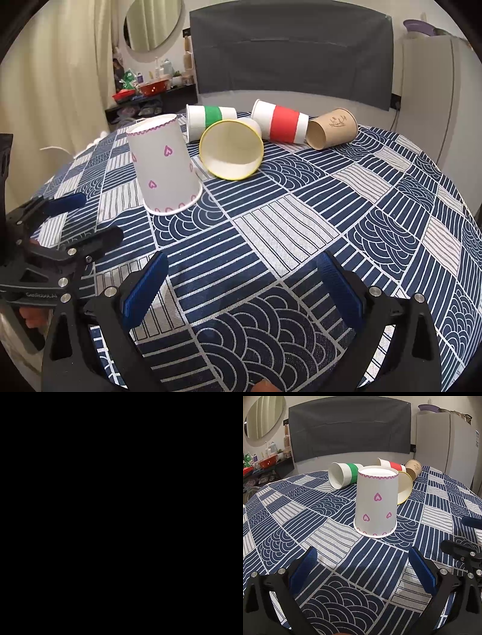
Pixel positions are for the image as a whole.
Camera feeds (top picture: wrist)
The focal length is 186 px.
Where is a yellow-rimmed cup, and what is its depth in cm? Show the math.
Position in the image: (231, 149)
Edges: (199, 151), (263, 147)
Apparent span = sqrt((263 - 199)^2 + (151 - 147)^2) = 64 px
Actual span ≈ 7.6 cm
Distance from the camera = focal length * actual span / apparent span = 186 * 7.6 / 64 = 22.1 cm
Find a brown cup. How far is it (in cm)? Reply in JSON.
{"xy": [331, 127], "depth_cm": 24.7}
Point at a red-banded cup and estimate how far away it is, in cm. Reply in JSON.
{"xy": [281, 123], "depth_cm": 26.5}
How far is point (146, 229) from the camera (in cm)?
16.9
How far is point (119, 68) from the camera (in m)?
0.932
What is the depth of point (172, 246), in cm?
15.2
